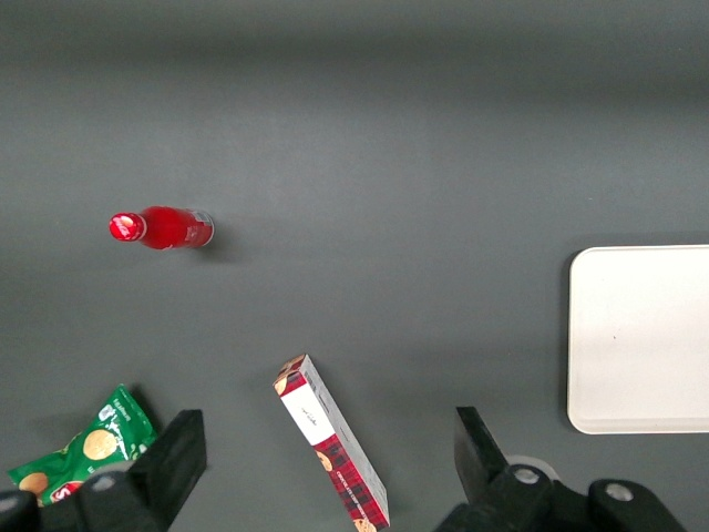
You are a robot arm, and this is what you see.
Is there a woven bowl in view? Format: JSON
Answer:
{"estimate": false}
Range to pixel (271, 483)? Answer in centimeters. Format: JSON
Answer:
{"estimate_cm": 63.5}
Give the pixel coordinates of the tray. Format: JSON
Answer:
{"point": [644, 338]}
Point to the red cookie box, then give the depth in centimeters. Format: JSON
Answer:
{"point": [330, 454], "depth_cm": 54.1}
